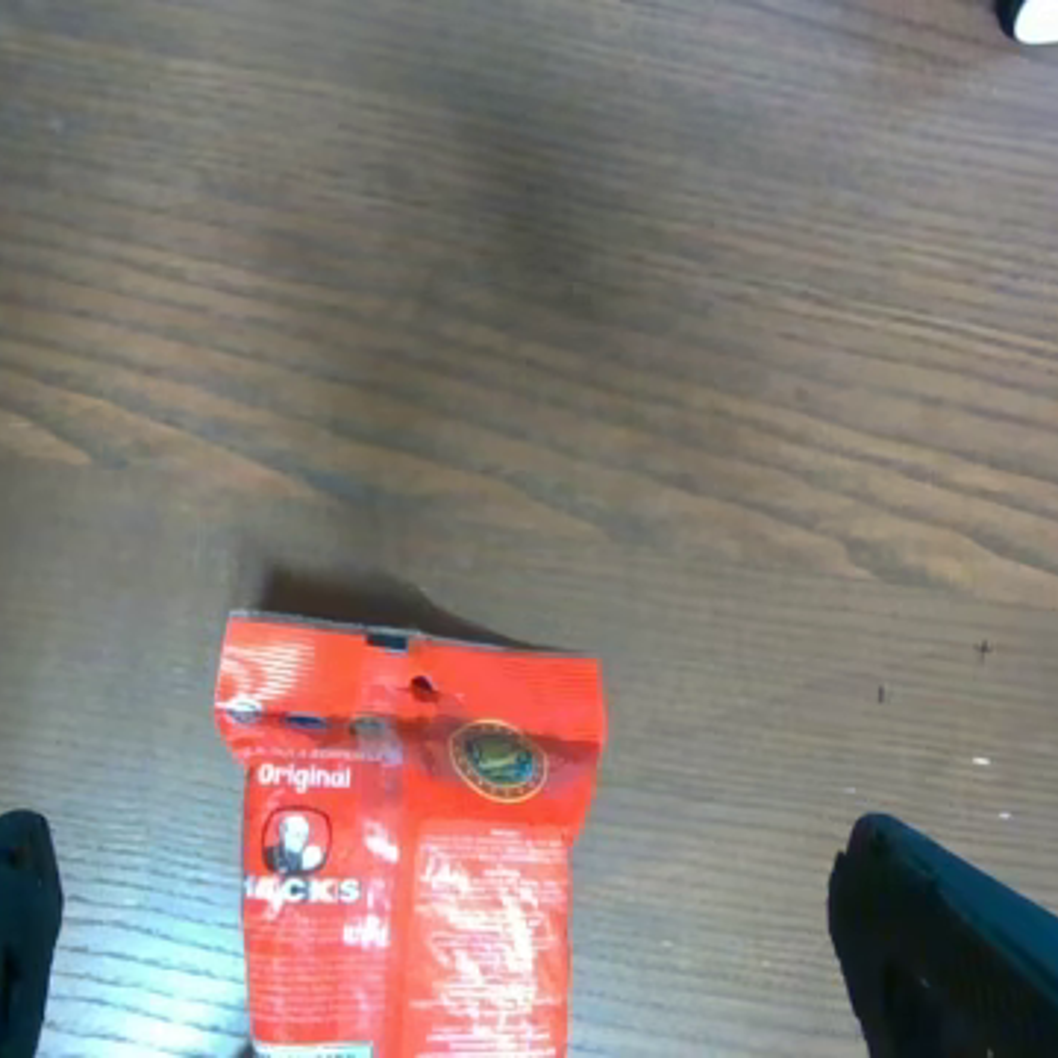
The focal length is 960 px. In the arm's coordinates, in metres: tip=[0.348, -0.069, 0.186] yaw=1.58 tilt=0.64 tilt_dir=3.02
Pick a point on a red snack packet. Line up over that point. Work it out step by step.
Red snack packet: at (415, 739)
Spot straight below the gripper: (375, 765)
Error right in the image ≈ 0.011 m
Error up in the image ≈ 0.007 m
Image right, in the arm's axes = (cos(yaw), sin(yaw)) = (cos(1.58), sin(1.58)) = (-0.009, 1.000)
Image up, in the arm's axes = (-sin(yaw), cos(yaw)) = (-1.000, -0.009)
Move = error right × image right + error up × image up = 0.011 × (-0.009, 1.000) + 0.007 × (-1.000, -0.009) = (-0.007, 0.011) m
Goal = tip + move = (0.348, -0.069) + (-0.007, 0.011) = (0.341, -0.058) m
Length of the move = √((-0.007)² + 0.011²) = 0.013 m
Lined up already (within 0.02 m)? 0.013 < 0.02, so yes
